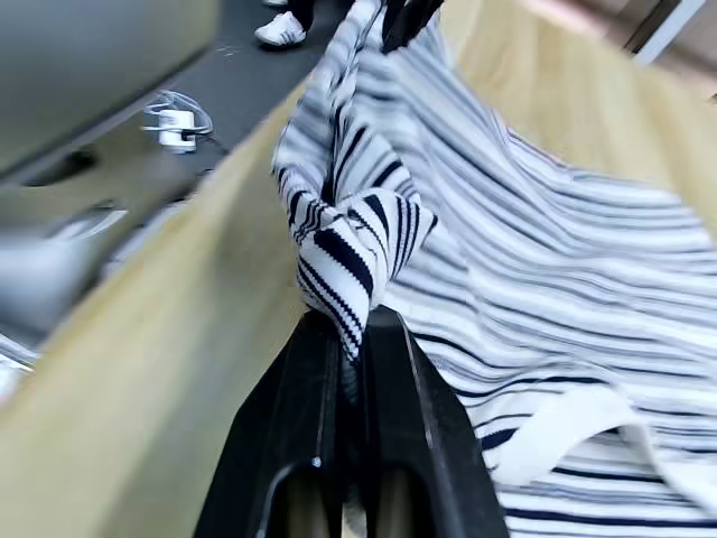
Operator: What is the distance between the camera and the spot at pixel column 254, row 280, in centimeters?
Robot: 14.5 cm.
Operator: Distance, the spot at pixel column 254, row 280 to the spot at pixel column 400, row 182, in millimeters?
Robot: 73 mm.
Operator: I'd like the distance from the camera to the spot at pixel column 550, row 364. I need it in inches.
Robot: 6.0 in.
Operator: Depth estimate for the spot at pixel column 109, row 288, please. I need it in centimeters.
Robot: 12.8 cm.
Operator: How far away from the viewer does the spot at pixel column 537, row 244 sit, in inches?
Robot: 7.8 in.
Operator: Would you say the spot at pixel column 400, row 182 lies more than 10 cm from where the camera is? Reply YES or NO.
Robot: YES.
